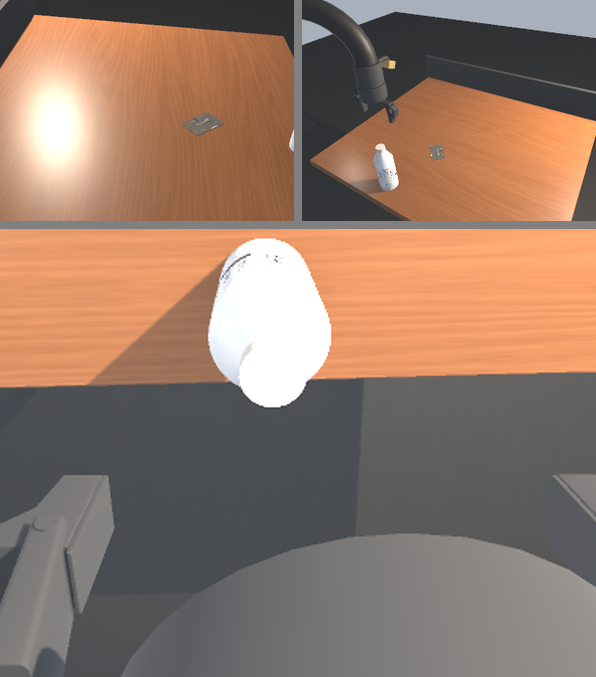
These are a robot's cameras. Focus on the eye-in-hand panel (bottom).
(1) What lateral correction lines the TCP up with the bottle?
Solution: 1.2 centimeters to the left
(2) What's the approach-axis offset to the bottle from the fingertips?
Solution: 14.3 centimeters
(3) In the gripper frame, what's the up/down move from the current aim to the bottle?
Solution: 0.6 centimeters up
